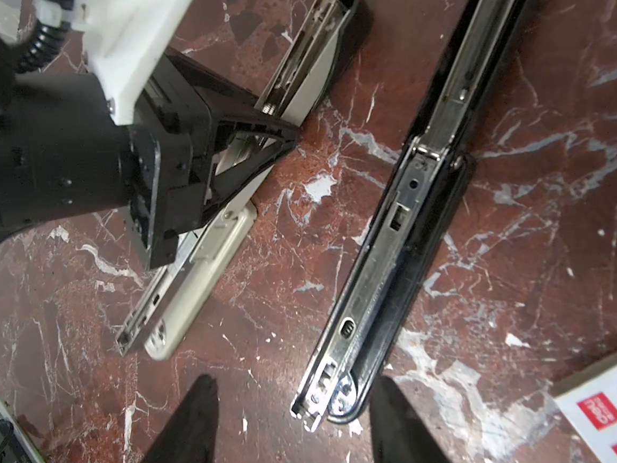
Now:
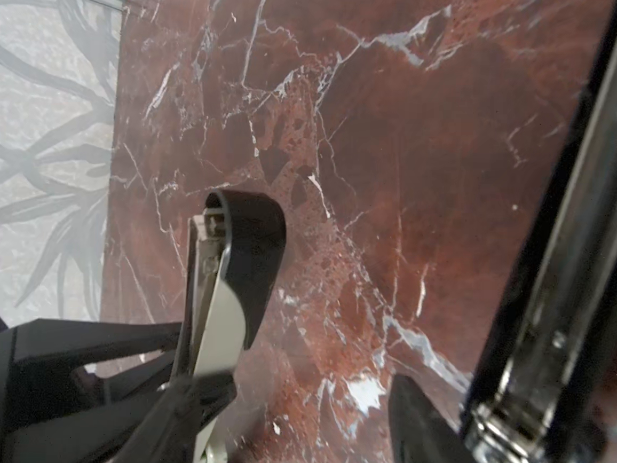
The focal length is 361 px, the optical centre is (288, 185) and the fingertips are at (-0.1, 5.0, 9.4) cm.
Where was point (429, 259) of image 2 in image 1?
[379, 81]
